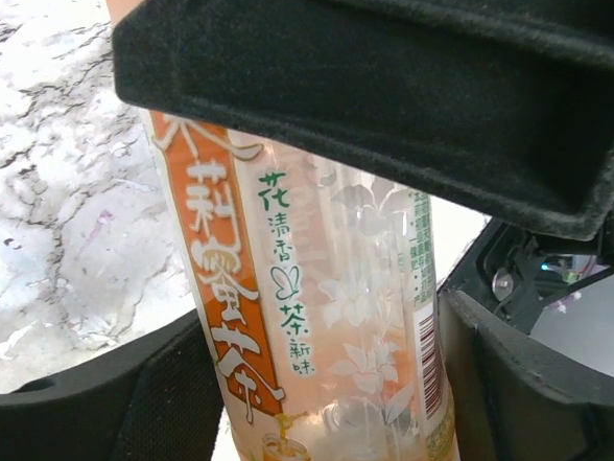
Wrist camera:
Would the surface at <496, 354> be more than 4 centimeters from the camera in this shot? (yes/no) Yes
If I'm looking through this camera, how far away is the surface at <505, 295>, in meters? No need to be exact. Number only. 0.39
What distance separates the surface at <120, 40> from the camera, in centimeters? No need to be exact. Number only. 8
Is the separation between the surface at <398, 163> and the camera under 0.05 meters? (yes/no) No
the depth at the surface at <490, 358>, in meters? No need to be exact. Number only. 0.09
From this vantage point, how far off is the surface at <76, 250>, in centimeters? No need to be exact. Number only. 22
